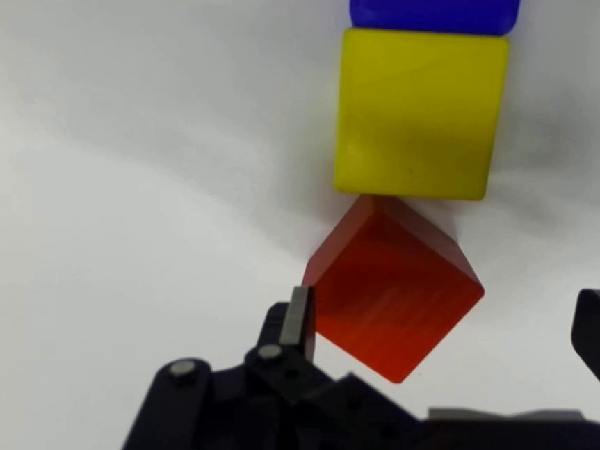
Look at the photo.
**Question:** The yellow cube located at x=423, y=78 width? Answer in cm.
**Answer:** roughly 4.9 cm

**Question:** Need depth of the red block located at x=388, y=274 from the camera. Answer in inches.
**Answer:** It's 6.6 in away.

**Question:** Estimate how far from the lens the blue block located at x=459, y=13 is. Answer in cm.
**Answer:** Maybe 13.8 cm.

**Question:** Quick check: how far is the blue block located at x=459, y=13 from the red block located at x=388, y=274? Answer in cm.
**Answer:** 8.5 cm or so.

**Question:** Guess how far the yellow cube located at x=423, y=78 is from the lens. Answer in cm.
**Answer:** That's 14.3 cm.

